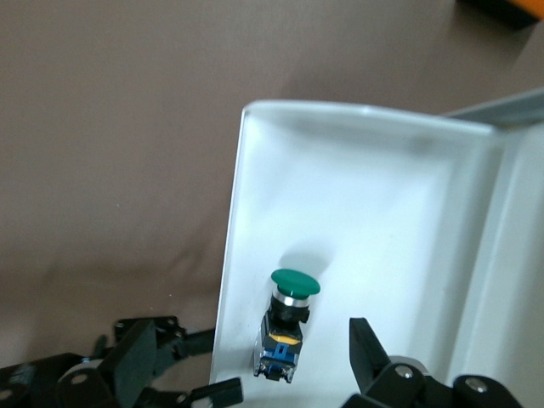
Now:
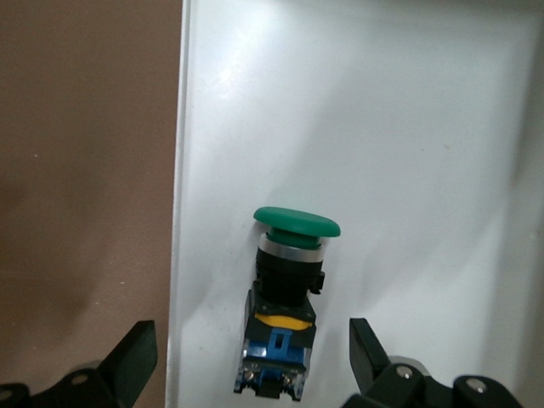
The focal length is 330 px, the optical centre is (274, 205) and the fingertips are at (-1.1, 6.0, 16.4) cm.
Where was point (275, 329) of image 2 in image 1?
[279, 343]
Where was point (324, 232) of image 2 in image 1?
[312, 289]
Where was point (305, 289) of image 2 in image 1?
[298, 321]
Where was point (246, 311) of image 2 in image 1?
[262, 329]
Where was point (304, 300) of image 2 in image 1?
[297, 327]
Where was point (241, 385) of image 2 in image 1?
[258, 372]
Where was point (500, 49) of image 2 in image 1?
[427, 179]
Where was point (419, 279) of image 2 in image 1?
[368, 315]
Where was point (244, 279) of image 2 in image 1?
[261, 308]
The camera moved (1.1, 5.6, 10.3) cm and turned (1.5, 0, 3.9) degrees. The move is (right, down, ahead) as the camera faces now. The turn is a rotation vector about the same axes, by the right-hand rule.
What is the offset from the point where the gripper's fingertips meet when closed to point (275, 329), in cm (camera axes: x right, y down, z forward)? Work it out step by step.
Same point in image 1: (279, 343)
Lens distortion: small
With the camera's turn undone = (279, 343) rotated by (-1.5, 0, -3.9) degrees = (289, 353)
Shift in y = 353 - 329 = 24 px
Pixels from centre = 353 - 205 = 148 px
Depth = (focal length * move down - pixels from centre * move ahead) / shift = (330 * 5.6 - 148 * 10.3) / 24 = (1848 - 1524.4) / 24 = 323.6 / 24 = 13.5 cm
Right of the camera = (x - centre x) * depth / focal length = (275 - 274) * 13.5 / 330 = 0.0 cm
Down from the camera = (y - centre y) * depth / focal length = (329 - 205) * 13.5 / 330 = 5.1 cm
Offset = (right, down, depth) - fingertips = (0.0, 5.1, 13.5) - (-1.1, 6.0, 16.4) = (1.1, -0.9, -2.9) cm
Between the fingers? maybe
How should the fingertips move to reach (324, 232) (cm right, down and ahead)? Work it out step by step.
Same point in image 1: (312, 289)
Lens distortion: small
With the camera's turn undone = (312, 289) rotated by (-1.5, 0, -3.9) degrees = (318, 295)
Shift in y = 295 - 232 = 63 px
Pixels from centre = 295 - 205 = 90 px
Depth = (focal length * move down - pixels from centre * move ahead) / shift = (330 * 5.6 - 90 * 10.3) / 63 = (1848 - 927) / 63 = 921 / 63 = 14.6 cm
Right of the camera = (x - centre x) * depth / focal length = (324 - 274) * 14.6 / 330 = 2.2 cm
Down from the camera = (y - centre y) * depth / focal length = (232 - 205) * 14.6 / 330 = 1.2 cm
Offset = (right, down, depth) - fingertips = (2.2, 1.2, 14.6) - (-1.1, 6.0, 16.4) = (3.3, -4.8, -1.8) cm
Between the fingers? no
